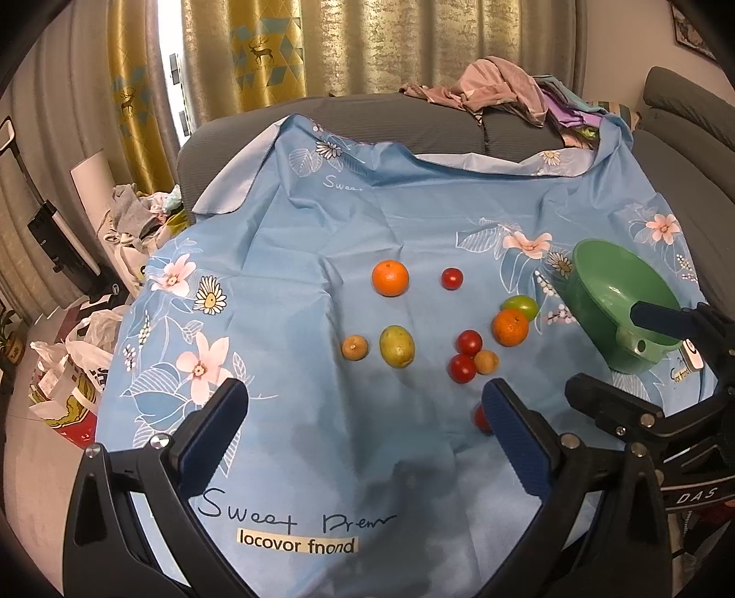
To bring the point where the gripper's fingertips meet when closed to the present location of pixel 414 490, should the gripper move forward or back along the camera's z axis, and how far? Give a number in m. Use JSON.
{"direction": "forward", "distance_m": 0.040}

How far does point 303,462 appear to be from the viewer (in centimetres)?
20.9

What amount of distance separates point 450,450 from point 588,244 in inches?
13.19

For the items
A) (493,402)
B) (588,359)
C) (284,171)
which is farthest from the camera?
(284,171)

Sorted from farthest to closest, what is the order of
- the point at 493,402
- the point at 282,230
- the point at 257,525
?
the point at 282,230
the point at 257,525
the point at 493,402

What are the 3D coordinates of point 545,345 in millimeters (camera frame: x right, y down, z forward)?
(206, 52, 278)

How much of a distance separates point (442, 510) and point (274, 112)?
0.737 meters

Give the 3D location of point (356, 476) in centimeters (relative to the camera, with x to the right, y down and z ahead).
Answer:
(-0.9, 13.0, 17.9)

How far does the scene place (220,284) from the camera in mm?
345

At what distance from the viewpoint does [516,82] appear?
0.483 metres

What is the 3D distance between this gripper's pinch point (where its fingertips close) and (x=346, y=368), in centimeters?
14.8

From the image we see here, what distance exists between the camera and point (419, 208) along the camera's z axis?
501mm

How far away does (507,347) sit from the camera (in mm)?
286

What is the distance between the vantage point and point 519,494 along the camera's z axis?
0.163 meters

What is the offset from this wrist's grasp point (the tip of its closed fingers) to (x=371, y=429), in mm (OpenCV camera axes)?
(3, 79, 100)

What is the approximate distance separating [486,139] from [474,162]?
0.321 feet

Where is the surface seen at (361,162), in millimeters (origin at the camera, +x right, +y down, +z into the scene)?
(-14, -284, 532)

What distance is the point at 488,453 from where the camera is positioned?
182 millimetres

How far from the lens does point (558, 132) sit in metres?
0.575

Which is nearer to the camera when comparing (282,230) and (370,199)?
(282,230)

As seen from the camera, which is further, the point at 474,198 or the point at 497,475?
the point at 474,198

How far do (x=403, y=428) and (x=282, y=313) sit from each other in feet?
0.613

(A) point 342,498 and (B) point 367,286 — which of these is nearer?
(A) point 342,498

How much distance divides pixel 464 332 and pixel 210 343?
0.950 feet

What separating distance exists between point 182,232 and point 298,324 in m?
0.397

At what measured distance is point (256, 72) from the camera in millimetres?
666

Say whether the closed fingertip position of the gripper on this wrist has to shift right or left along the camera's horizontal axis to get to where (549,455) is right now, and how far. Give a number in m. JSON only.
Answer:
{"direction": "right", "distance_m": 0.051}
